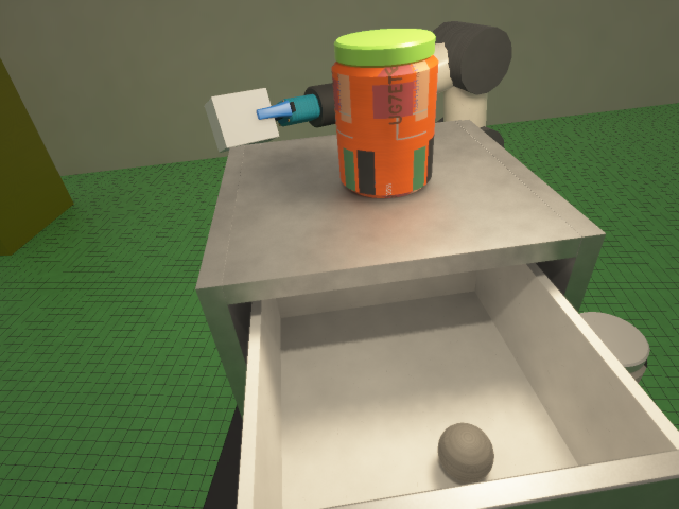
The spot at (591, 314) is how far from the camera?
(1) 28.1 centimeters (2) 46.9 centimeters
(2)

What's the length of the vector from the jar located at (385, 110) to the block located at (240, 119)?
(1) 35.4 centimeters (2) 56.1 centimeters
(1)

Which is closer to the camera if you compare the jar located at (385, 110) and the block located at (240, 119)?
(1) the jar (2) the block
(1)

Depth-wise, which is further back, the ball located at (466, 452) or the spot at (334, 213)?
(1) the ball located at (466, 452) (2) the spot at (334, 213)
(2)

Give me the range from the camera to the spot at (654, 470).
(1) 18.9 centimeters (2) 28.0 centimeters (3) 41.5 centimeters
(1)

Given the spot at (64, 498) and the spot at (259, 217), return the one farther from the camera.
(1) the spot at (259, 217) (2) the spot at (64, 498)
(2)

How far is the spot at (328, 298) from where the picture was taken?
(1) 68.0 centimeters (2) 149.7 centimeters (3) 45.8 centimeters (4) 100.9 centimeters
(3)

